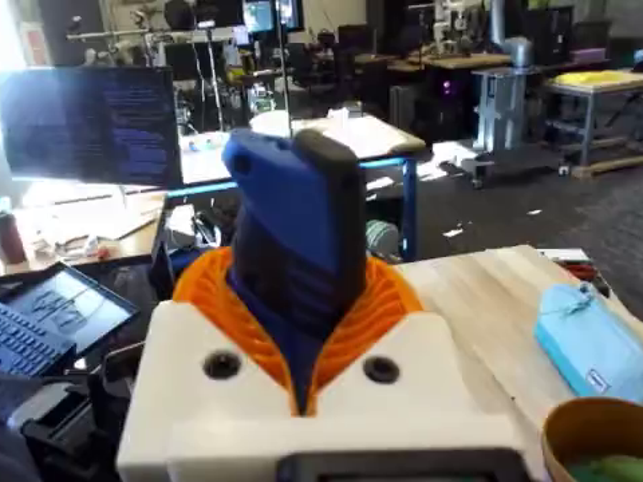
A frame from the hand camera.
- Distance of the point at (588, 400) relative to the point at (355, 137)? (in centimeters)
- 228.8 centimeters
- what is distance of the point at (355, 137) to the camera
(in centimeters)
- 268.6 centimeters
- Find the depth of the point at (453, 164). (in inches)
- 176.1 inches
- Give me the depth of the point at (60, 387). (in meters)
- 0.418 meters
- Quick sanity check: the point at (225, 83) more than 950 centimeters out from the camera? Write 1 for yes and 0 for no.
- 0
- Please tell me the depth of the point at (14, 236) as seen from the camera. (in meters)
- 1.425 meters
